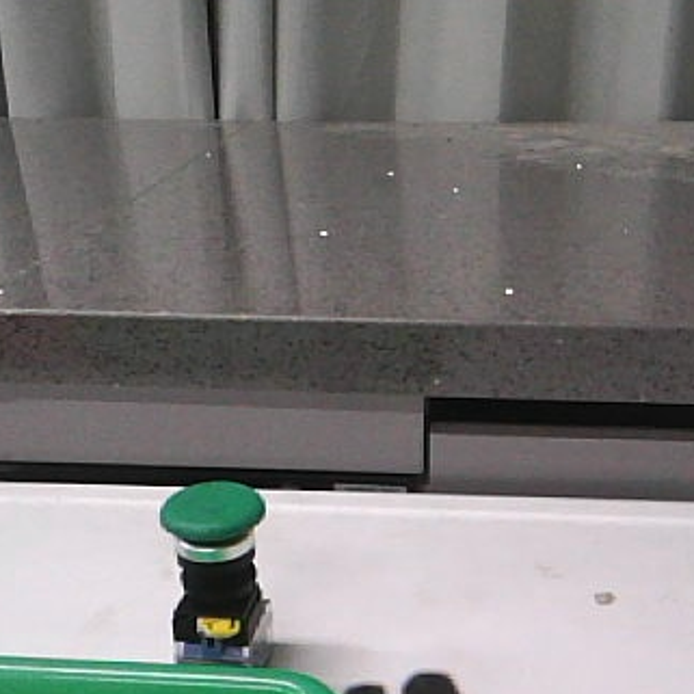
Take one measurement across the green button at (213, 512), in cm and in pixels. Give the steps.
True size: about 3.7 cm
Opposite edges: (161, 512), (264, 512)
Apparent size = 264 - 161 = 103 px
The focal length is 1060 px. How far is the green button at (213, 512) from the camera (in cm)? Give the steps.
Distance from the camera = focal length * true size / apparent size = 1060 * 3.7 / 103 = 38.1 cm
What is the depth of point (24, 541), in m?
0.523
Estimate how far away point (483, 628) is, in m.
0.451
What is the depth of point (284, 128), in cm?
98.0
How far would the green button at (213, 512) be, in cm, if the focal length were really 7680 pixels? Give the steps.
Distance from the camera = focal length * true size / apparent size = 7680 * 3.7 / 103 = 275.9 cm
